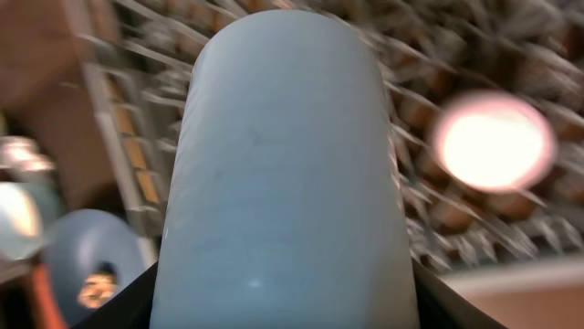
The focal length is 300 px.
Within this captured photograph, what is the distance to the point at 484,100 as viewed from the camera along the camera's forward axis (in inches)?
7.08

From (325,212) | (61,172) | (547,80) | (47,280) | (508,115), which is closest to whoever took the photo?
(325,212)

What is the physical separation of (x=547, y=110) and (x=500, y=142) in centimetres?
13.4

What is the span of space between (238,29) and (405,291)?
8.2cm

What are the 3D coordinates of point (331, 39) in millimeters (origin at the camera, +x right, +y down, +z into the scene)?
(12, -35, 84)

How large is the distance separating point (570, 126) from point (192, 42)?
0.397 meters

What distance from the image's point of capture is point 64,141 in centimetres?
46.1

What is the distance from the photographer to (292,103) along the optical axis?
0.072m

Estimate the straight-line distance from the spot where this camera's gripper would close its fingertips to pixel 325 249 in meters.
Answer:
0.039

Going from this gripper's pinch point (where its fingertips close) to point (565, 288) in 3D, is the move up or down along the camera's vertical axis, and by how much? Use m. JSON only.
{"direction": "down", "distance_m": 0.083}

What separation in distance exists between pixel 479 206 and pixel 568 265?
0.080 meters

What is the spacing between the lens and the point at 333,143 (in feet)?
0.234

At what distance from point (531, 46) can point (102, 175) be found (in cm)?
53.8

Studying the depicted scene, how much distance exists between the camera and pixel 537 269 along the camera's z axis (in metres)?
0.259

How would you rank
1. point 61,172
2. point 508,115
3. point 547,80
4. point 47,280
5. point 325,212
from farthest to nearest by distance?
1. point 61,172
2. point 47,280
3. point 547,80
4. point 508,115
5. point 325,212

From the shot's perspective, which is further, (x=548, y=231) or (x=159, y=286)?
(x=548, y=231)

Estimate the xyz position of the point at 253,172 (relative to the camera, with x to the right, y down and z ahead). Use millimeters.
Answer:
(-8, 2, 67)

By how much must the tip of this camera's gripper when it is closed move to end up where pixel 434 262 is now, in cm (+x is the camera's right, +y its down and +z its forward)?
(14.3, 6.3, 19.4)

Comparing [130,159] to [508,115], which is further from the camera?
[130,159]

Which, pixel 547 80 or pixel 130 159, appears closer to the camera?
pixel 547 80

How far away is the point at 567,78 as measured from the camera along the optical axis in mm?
251

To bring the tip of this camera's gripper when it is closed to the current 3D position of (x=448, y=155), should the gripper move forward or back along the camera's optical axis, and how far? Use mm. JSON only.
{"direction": "forward", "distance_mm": 95}

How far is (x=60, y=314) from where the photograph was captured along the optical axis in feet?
1.384

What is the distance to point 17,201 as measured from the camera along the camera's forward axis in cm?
47.2

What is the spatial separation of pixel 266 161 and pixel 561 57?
313 millimetres

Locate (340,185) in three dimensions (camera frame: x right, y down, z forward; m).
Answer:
(0.012, 0.005, 0.068)

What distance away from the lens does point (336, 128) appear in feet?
0.240
